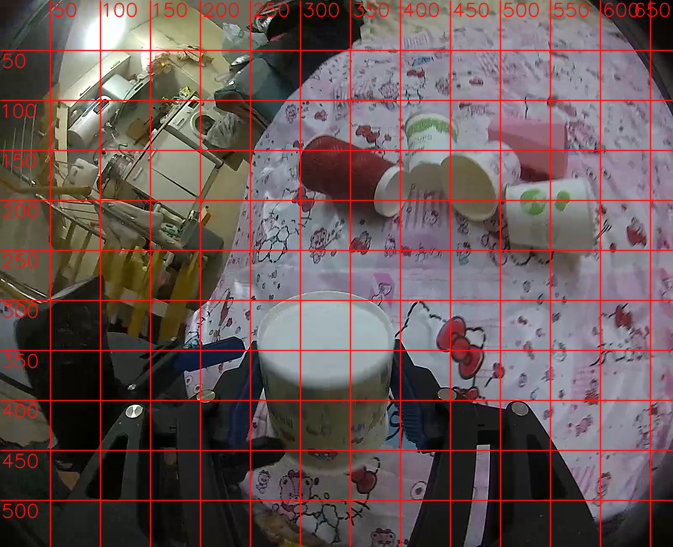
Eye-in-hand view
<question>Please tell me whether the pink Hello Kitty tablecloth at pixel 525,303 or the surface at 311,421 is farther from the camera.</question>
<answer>pink Hello Kitty tablecloth at pixel 525,303</answer>
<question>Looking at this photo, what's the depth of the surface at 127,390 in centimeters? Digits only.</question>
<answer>12.7</answer>
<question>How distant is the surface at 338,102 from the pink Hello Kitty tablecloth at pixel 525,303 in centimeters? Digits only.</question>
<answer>51.6</answer>
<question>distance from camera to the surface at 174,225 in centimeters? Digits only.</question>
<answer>212.1</answer>
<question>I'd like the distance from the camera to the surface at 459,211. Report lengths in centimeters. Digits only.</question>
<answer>23.5</answer>
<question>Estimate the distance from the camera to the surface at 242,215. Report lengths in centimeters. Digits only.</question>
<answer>50.4</answer>
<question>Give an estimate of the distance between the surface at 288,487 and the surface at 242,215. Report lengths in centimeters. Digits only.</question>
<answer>47.9</answer>
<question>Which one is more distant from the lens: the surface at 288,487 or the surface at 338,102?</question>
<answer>surface at 338,102</answer>
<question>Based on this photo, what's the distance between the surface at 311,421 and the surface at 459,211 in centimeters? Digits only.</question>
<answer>24.1</answer>
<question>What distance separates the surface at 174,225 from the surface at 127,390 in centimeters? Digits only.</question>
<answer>245.2</answer>
